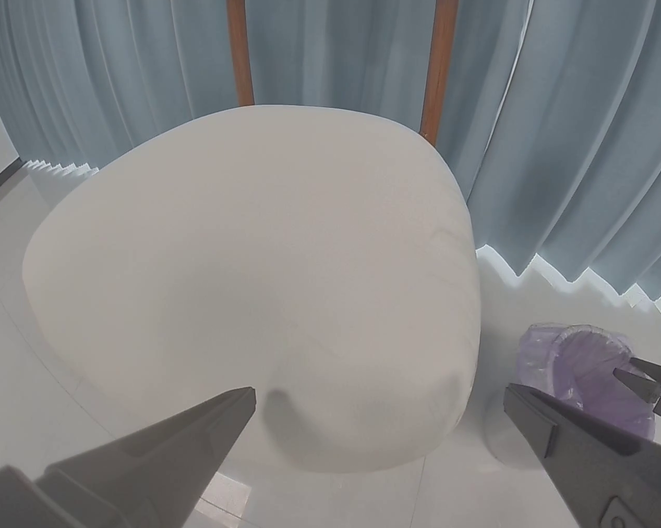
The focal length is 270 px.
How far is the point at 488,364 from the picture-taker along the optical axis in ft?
1.71

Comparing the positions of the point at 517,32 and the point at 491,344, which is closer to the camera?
the point at 517,32

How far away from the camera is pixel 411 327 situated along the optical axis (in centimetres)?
12.6

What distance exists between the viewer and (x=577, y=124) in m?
0.36

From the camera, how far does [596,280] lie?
2.017ft

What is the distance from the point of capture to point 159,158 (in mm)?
251

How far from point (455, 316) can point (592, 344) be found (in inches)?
15.70

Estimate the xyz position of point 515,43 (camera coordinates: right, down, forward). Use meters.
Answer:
(0.295, -0.375, 0.300)

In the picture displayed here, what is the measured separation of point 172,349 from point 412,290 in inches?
5.18

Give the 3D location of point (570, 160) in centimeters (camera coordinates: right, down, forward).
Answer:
(48.5, -21.5, 39.8)

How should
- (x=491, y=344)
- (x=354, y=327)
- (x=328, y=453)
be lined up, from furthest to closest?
(x=491, y=344) > (x=354, y=327) > (x=328, y=453)

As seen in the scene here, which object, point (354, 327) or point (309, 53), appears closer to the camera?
point (354, 327)

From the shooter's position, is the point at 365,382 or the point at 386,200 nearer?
the point at 365,382

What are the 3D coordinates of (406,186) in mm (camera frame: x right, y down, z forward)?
(58, -60, 199)

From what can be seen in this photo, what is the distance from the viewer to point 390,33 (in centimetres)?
38.6

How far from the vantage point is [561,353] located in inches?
12.20

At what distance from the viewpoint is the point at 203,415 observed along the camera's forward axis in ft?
0.24

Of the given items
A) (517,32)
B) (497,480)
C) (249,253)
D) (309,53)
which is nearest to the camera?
(249,253)

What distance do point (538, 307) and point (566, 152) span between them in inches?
16.32

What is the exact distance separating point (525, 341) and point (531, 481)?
1.117 ft

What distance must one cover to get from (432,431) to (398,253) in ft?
0.32

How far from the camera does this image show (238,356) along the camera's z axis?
12.7 cm

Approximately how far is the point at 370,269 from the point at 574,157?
565 mm
